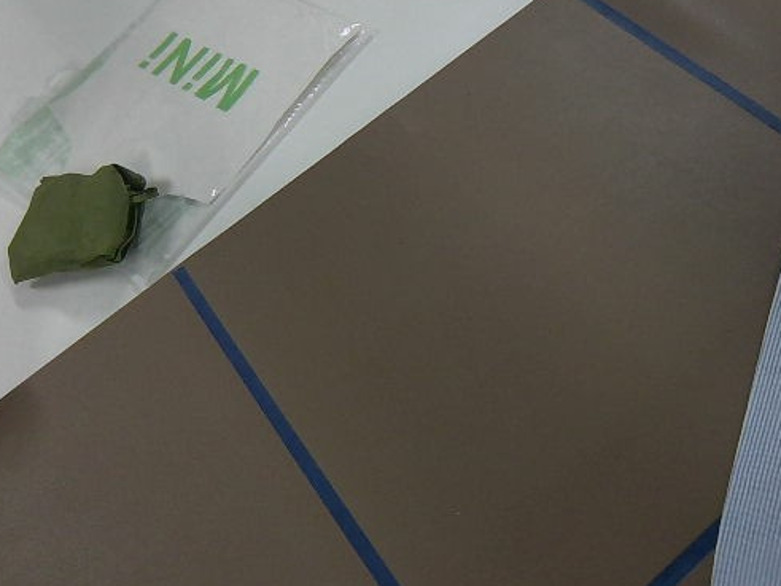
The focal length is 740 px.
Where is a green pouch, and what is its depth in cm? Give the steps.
Pixel: (80, 223)
Edges: (16, 232), (143, 208)
Apparent size = sqrt((143 - 16)^2 + (232 - 208)^2) = 129 px
Real size: about 12.8 cm
Depth = focal length * real size / apparent size = 740 * 12.8 / 129 = 73.4 cm
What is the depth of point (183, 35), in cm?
86.0
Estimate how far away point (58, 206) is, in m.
0.724
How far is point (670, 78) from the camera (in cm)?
56.9
